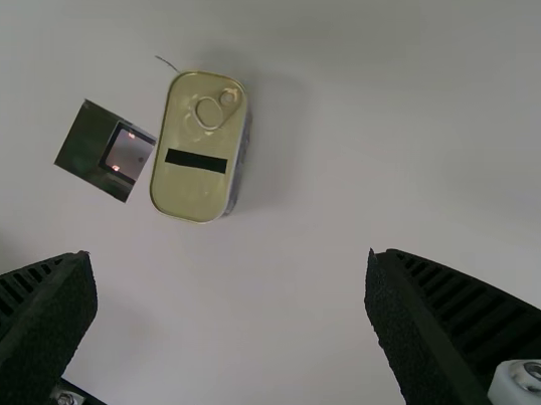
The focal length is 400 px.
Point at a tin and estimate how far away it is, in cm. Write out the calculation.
Position in the image: (195, 158)
Opposite edges: (187, 220), (217, 74)
Size in pixels = √((217 - 187)² + (220 - 74)²) = 149 px
Real size ≈ 10.2 cm
Distance from the camera = focal length × real size / size in pixels = 400 × 10.2 / 149 = 27.4 cm
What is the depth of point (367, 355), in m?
0.313
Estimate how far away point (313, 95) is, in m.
0.307
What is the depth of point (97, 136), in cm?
32.8
